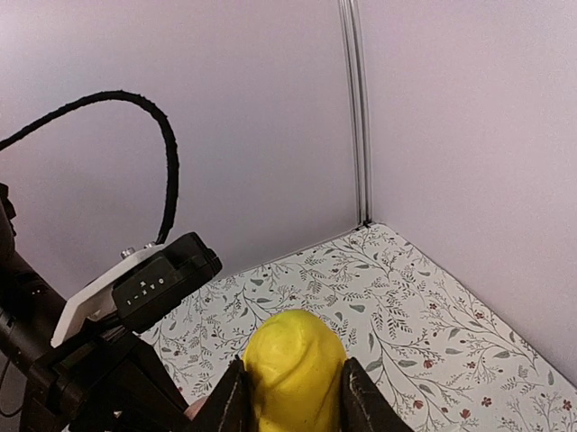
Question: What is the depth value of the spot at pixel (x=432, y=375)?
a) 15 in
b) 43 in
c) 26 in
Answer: a) 15 in

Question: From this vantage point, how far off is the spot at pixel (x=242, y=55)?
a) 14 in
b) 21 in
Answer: b) 21 in

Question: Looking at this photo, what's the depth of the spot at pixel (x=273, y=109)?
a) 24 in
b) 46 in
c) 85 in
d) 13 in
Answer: a) 24 in

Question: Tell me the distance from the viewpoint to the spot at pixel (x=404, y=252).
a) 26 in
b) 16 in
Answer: a) 26 in

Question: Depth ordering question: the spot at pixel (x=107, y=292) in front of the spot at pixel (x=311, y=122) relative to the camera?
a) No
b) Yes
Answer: b) Yes

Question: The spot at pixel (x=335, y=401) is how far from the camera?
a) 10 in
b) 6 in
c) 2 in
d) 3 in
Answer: d) 3 in

